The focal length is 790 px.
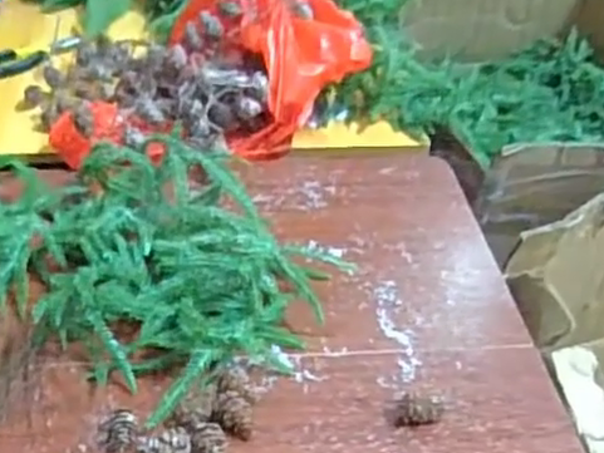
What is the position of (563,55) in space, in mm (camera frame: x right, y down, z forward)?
(451, -295, 1485)

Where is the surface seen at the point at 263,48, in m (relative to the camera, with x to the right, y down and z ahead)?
(-0.045, -0.193, 0.881)

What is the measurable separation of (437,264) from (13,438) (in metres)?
0.40

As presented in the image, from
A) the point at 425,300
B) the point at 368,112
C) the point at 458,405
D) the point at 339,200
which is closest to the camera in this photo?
the point at 458,405

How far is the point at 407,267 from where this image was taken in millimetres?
721

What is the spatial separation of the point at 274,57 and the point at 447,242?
0.945ft

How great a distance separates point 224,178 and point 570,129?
0.72 meters

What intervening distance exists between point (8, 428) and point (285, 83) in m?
0.49

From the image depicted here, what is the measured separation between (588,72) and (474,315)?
2.916ft

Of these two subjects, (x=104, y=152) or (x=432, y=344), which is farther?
(x=104, y=152)

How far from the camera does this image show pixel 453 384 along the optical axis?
2.017ft

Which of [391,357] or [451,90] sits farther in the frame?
[451,90]

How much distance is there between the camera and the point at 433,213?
2.577 ft

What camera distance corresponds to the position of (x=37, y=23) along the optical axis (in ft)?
3.86

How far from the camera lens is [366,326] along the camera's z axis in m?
0.66

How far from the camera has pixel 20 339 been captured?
61.9 centimetres

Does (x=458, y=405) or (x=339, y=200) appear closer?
(x=458, y=405)

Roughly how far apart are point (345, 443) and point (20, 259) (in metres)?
0.32

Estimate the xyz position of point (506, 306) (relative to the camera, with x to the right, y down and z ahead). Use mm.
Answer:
(169, 68, 681)

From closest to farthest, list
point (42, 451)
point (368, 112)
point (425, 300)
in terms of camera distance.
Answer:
1. point (42, 451)
2. point (425, 300)
3. point (368, 112)

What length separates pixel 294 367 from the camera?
61.8cm

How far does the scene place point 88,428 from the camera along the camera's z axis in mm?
556

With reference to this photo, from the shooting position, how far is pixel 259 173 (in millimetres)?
841
